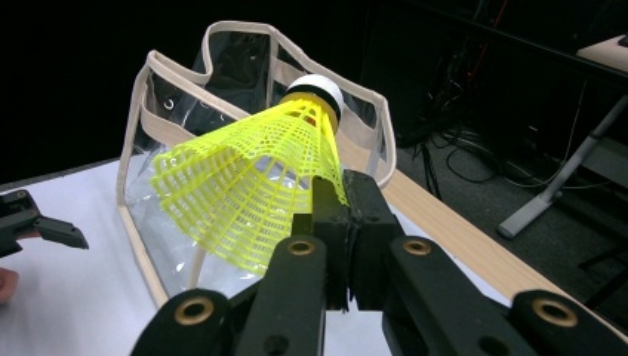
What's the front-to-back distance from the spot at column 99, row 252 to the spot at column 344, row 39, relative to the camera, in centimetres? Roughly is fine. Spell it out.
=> one hundred ten centimetres
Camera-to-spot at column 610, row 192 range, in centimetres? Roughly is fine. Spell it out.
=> one hundred fifty-seven centimetres
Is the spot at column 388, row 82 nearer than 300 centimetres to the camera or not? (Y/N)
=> Y
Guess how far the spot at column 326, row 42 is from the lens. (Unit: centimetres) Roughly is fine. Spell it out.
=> one hundred forty-two centimetres
